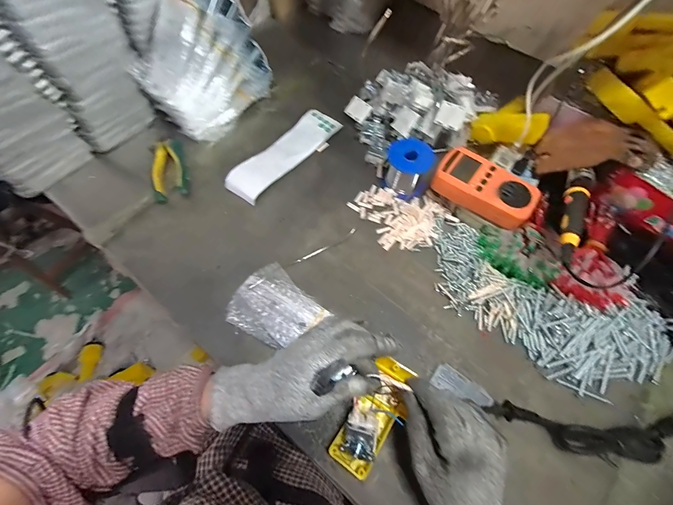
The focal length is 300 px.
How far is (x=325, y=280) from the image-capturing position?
397mm

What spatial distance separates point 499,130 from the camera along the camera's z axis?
1.500 feet

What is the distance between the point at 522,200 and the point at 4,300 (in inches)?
66.92

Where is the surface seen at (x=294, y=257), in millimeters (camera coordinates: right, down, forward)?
(-57, 6, 409)

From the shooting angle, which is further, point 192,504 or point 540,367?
point 540,367

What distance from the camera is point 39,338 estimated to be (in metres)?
1.078

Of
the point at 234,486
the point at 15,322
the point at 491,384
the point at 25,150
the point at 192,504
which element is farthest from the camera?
the point at 15,322

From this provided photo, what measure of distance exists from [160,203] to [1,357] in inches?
47.85

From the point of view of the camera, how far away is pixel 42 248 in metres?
1.228

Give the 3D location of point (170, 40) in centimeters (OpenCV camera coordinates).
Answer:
(-22.3, -28.6, 40.1)

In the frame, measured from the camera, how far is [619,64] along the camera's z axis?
17.29 inches

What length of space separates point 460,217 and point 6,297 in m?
1.624

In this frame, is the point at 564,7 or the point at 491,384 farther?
the point at 564,7

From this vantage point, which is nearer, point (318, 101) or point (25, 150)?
point (25, 150)

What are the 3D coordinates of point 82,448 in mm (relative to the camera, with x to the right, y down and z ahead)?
(-234, 181, 275)

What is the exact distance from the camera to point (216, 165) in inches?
18.28

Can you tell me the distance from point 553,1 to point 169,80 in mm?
642

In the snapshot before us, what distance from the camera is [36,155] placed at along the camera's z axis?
412mm

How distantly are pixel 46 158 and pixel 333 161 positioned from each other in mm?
411

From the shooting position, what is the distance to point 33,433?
280mm

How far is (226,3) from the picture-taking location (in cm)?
41.8

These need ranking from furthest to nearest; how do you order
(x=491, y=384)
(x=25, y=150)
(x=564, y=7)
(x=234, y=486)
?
(x=564, y=7) > (x=25, y=150) > (x=491, y=384) > (x=234, y=486)

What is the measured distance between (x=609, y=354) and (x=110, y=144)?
756 mm
